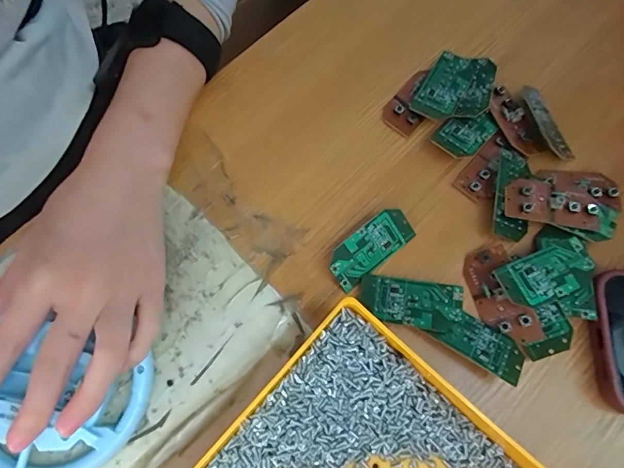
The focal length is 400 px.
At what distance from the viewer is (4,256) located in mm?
265

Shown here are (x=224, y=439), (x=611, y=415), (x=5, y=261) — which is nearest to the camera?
(x=224, y=439)

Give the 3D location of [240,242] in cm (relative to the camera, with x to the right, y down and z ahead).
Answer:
(-4.7, 0.6, 26.6)

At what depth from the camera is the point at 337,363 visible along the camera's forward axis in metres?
0.215

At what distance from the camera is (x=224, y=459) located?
0.684 ft

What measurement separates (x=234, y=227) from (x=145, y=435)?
132 millimetres

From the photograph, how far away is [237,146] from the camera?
29.2 centimetres

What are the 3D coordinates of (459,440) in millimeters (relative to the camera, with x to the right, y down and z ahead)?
(78, 110, 215)

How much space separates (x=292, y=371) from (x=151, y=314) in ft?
0.279

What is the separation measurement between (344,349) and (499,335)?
0.323 feet

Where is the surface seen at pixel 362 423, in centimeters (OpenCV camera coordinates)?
(2.6, 9.9, 21.3)

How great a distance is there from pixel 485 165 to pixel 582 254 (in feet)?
0.272

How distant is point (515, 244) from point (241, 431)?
203 millimetres

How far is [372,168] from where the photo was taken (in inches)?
11.59

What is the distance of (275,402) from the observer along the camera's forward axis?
21.3 cm

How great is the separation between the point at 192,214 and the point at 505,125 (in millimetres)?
229

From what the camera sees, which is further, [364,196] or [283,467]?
[364,196]

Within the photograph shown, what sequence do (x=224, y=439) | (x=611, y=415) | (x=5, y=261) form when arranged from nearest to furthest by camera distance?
(x=224, y=439) < (x=611, y=415) < (x=5, y=261)

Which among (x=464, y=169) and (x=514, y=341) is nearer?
(x=514, y=341)

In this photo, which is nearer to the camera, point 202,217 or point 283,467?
point 283,467

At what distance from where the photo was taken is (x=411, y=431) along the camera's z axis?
21.5 cm

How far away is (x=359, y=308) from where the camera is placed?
8.54 inches

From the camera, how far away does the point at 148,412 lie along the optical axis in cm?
23.3
